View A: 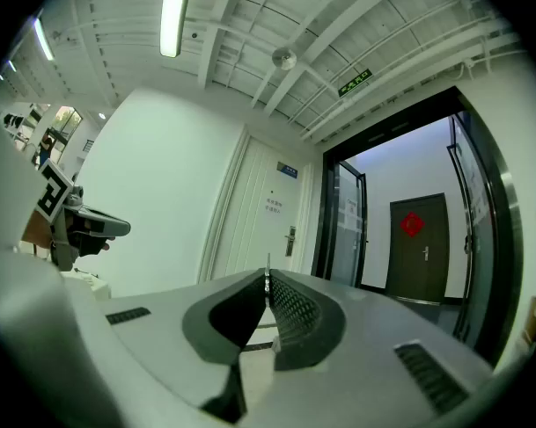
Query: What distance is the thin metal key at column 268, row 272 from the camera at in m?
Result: 0.10m
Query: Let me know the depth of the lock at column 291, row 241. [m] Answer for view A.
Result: 1.44m
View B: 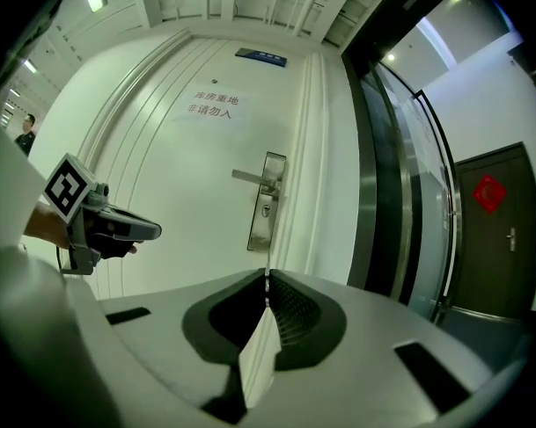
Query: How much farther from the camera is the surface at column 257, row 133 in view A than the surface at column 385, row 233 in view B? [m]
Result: 0.99m
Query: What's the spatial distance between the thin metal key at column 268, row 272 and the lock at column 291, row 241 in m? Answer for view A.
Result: 1.38m
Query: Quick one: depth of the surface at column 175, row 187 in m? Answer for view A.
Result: 0.95m
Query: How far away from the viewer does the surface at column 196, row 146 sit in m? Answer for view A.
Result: 1.05m
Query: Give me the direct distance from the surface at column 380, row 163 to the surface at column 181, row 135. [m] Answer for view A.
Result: 4.65m
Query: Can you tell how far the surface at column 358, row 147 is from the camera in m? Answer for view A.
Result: 1.46m
